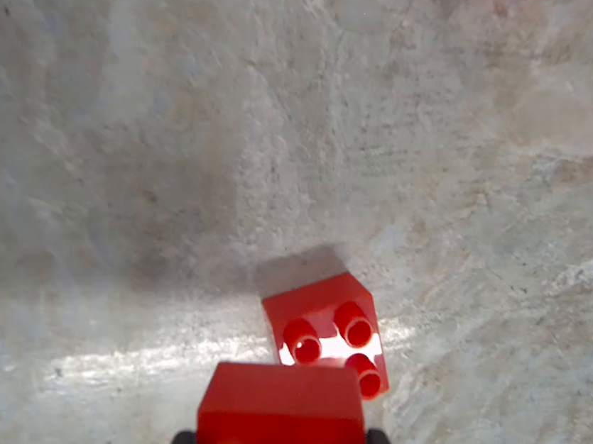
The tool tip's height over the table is 62 millimetres.
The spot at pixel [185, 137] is 0 millimetres above the table.
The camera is 147 millimetres above the table.
